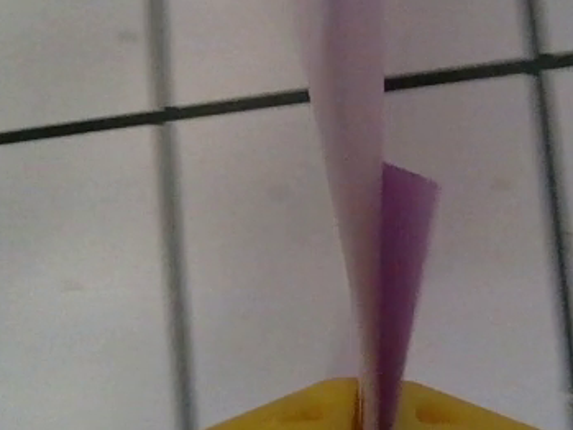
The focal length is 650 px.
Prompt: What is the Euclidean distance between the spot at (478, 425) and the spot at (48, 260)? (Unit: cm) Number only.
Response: 14.9

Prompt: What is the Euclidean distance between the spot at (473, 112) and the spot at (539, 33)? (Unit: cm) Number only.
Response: 2.5

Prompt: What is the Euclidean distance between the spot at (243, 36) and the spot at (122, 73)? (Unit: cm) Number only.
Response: 3.7

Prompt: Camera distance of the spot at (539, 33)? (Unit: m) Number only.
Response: 0.150

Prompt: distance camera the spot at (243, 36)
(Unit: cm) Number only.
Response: 17.5

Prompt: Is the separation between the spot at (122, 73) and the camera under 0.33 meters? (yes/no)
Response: yes

